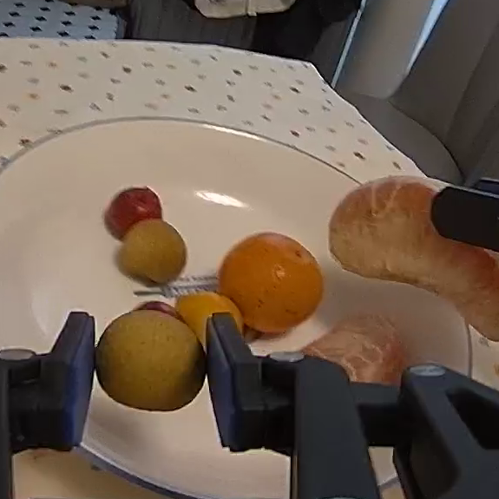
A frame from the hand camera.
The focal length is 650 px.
- the small round yellow-green fruit at pixel (x=153, y=254)_width: 28 mm.
- the white plate at pixel (x=37, y=246) / the small round yellow-green fruit at pixel (x=153, y=254) distance: 48 mm.
